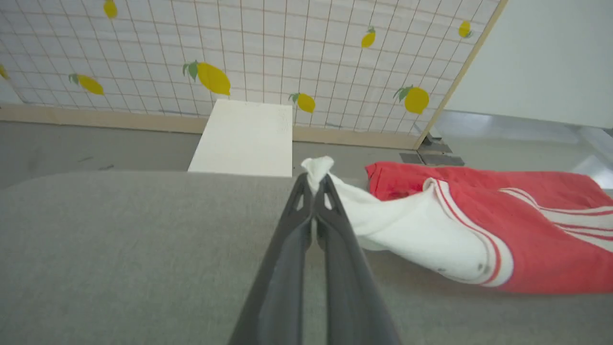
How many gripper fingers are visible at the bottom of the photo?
Two gripper fingers are visible.
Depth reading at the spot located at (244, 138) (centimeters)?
58.8cm
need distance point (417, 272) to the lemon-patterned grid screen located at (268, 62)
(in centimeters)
58.3cm
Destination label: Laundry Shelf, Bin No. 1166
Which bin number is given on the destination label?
Bin No. 1166
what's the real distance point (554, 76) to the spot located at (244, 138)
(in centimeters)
122.5cm
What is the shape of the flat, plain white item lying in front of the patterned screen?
Rectangular
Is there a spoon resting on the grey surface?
No, there is no spoon on the grey surface.
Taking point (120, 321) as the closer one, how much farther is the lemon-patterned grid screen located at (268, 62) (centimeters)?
47.3cm
